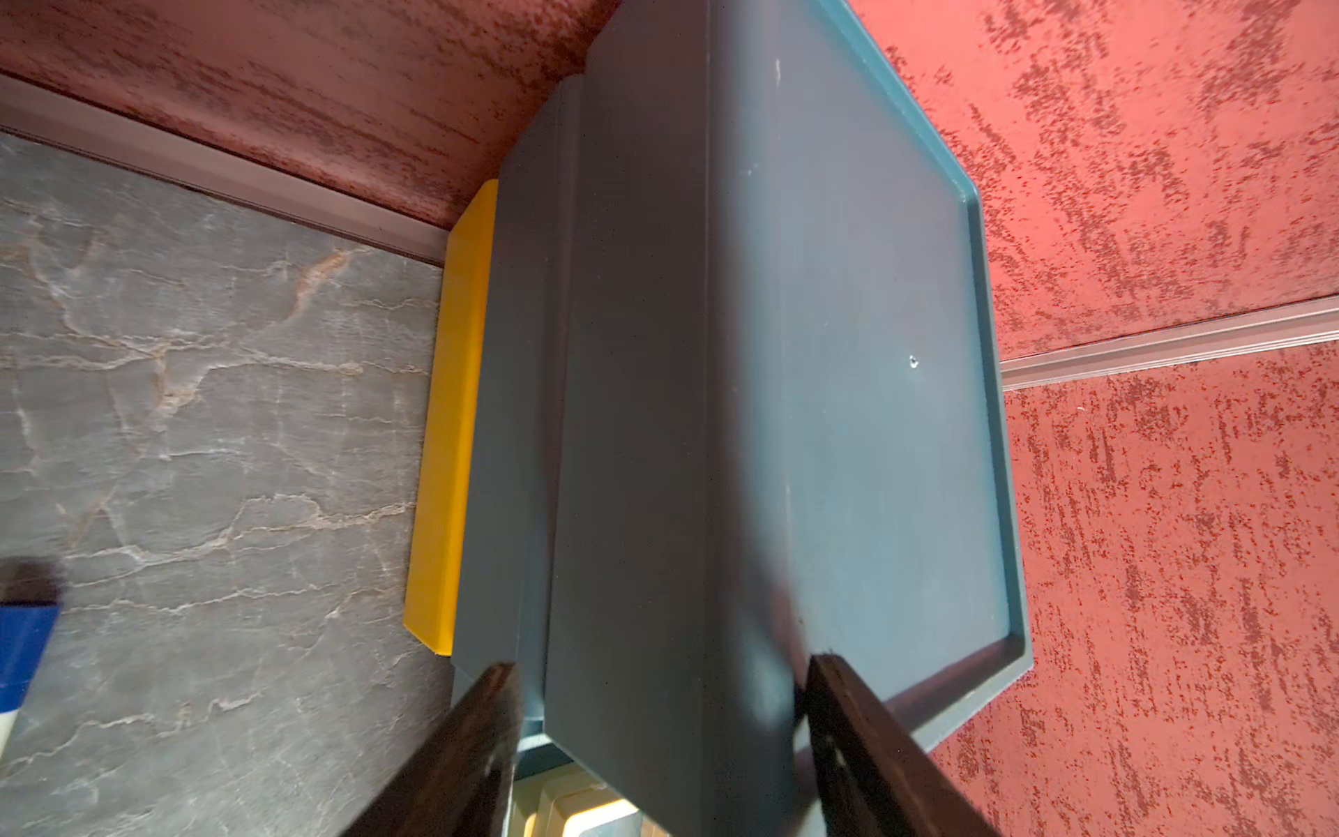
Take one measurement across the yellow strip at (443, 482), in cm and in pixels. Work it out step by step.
Actual size ≈ 19.8 cm
Edge pixels: (426, 645), (473, 198)
Apparent size = √((473 - 426)² + (645 - 198)²) = 449 px
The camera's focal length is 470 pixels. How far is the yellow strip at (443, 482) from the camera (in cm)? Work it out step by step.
Distance from the camera = focal length · actual size / apparent size = 470 · 19.8 / 449 = 20.7 cm
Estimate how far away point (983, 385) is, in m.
0.21
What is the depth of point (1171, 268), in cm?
36.9
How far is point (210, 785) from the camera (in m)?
0.19
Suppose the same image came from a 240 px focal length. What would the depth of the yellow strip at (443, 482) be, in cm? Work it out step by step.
Distance from the camera = focal length · actual size / apparent size = 240 · 19.8 / 449 = 10.6 cm
